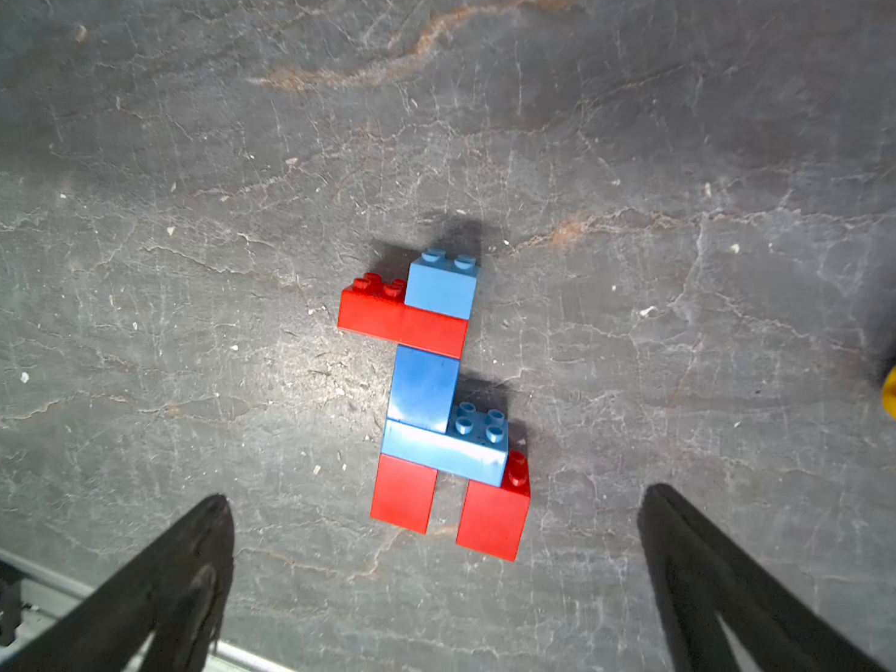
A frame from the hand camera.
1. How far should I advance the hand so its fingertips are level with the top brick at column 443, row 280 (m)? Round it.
0.11 m
